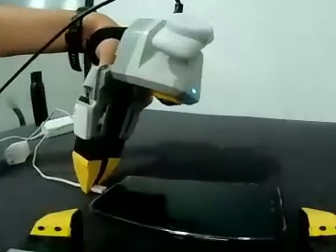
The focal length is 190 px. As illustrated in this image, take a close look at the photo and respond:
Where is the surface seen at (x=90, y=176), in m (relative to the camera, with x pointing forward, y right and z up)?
(0.188, -0.083, -0.053)

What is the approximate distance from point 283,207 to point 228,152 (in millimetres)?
141

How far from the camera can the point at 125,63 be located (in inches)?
5.69

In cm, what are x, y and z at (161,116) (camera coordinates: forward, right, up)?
(59.5, -2.0, 2.8)

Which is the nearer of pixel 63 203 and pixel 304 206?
pixel 304 206

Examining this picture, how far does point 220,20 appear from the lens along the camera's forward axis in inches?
19.21

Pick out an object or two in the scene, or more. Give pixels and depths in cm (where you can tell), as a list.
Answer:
- white charger block (16, 150)
- plug (98, 189): 19.2 cm
- dark bottle (38, 97): 63.1 cm
- white strip-like block (58, 123): 48.6 cm

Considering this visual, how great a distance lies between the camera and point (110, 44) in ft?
0.564

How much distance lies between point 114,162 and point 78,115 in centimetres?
7.0

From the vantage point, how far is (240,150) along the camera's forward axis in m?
0.266

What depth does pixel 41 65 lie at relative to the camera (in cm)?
91.2

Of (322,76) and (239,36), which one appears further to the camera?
(239,36)

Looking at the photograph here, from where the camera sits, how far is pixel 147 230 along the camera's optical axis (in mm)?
130

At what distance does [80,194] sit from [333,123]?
19.92 inches

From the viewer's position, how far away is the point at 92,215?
0.490 ft

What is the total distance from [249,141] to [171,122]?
0.241 meters

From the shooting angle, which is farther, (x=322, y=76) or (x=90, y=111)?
(x=322, y=76)

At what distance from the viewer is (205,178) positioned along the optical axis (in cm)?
19.9
